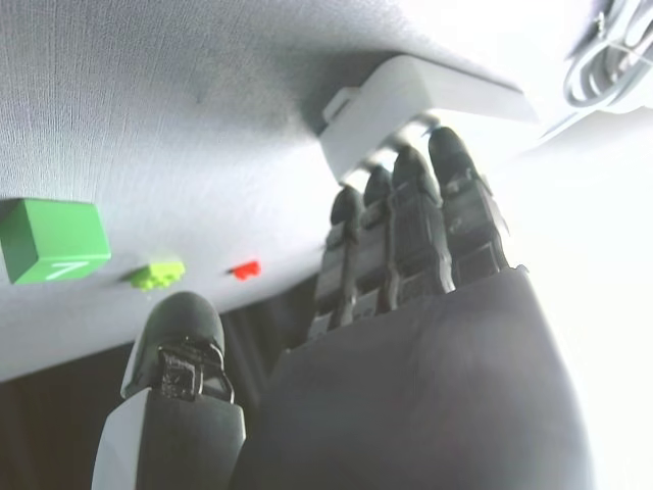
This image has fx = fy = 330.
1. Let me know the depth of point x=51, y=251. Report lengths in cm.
13
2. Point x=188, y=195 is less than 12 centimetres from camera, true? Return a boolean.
false
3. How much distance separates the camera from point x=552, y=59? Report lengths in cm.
23
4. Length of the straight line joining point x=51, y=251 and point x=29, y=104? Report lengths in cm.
6
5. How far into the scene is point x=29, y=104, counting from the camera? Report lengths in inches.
4
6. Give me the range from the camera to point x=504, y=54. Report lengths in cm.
20
